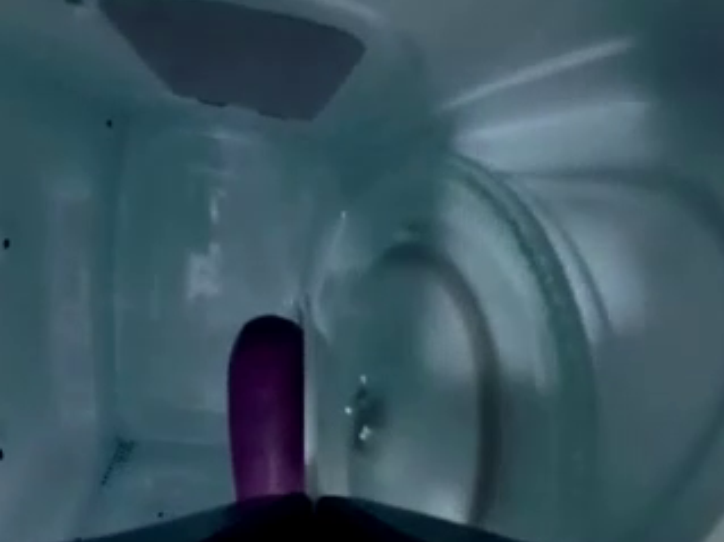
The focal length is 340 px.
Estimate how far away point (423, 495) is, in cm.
14.0
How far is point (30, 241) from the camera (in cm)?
16.0
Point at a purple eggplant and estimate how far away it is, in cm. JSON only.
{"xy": [264, 404], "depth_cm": 14.0}
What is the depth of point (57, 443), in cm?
20.1
